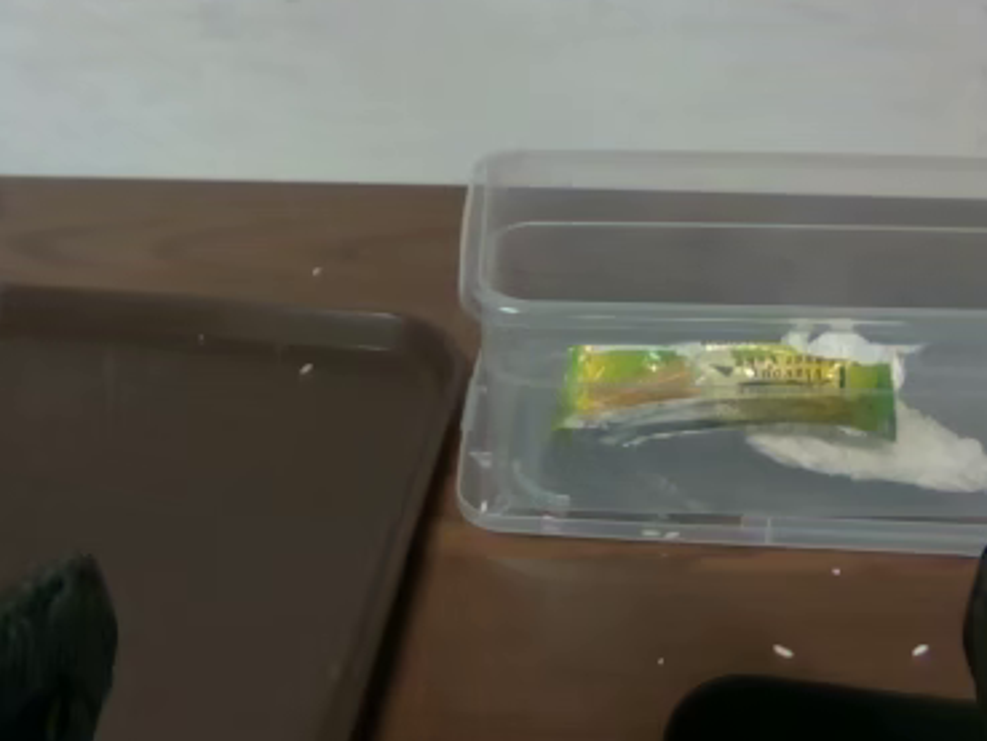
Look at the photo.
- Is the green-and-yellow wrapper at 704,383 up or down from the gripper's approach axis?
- Move down.
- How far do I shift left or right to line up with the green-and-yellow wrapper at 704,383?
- That's 0.070 metres right.
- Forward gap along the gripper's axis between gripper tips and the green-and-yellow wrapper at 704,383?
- 0.228 metres from the fingertips.
